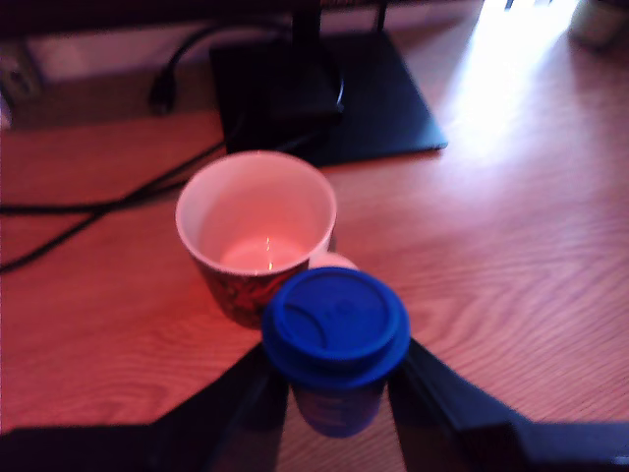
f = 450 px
Tell me how far into the scene the empty mug @ [257, 237] sits, measured from the camera. Report lengths in inches. 11.7
The worktop @ [511, 247] — depth? Report lengths in inches. 12.4
Guess how far the spot at [336, 290] is from the lens. Report lengths in inches. 3.9
Give me the range from the camera to the spot at [524, 323]. Report lengths in inches. 11.1
Camera distance of the blue capsule @ [336, 339]? Report lengths in inches. 3.5
What's the camera depth reading for the spot at [394, 279]? Report lengths in inches. 11.7
What's the camera depth reading for the spot at [151, 273]? Report lengths in inches. 11.6
I want to know how far the spot at [225, 362] is from the camera. Report lengths in inches. 10.3
